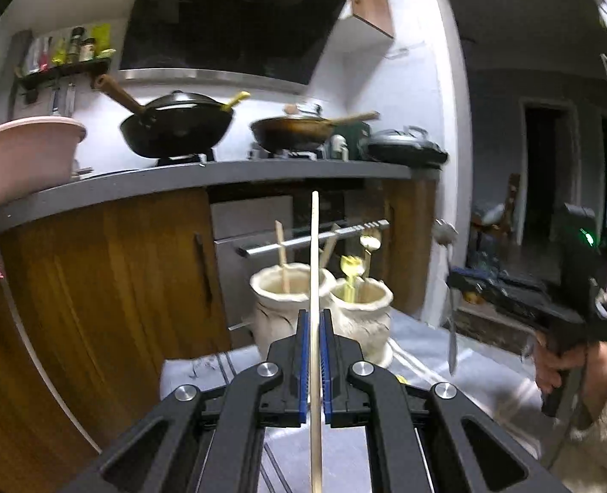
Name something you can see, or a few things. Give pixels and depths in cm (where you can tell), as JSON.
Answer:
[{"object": "double ceramic holder", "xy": [320, 304]}, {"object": "wooden chopstick", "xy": [314, 248], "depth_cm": 16.2}]

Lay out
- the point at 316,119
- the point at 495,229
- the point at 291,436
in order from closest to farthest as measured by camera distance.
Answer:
1. the point at 291,436
2. the point at 316,119
3. the point at 495,229

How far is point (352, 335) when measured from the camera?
10.88 inches

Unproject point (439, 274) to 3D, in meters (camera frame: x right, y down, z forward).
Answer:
(0.673, 0.137, 1.173)

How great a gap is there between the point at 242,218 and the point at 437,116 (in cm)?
103.2

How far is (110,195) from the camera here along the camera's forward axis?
13.69 inches

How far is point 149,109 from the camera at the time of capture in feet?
1.624

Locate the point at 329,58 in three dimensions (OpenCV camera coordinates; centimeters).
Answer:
(14.1, -112.2, 126.4)

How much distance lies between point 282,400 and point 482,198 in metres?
3.733

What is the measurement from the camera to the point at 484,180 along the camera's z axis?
2.787m

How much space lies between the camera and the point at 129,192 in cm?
36.9

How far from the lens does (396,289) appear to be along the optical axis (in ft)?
3.378

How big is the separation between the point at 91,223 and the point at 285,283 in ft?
1.218

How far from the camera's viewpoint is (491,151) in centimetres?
261.4

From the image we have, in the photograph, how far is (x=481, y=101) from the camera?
251.2 centimetres

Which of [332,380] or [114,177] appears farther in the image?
[114,177]

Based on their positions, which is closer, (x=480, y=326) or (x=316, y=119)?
(x=316, y=119)

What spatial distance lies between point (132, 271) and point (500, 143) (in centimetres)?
379.9
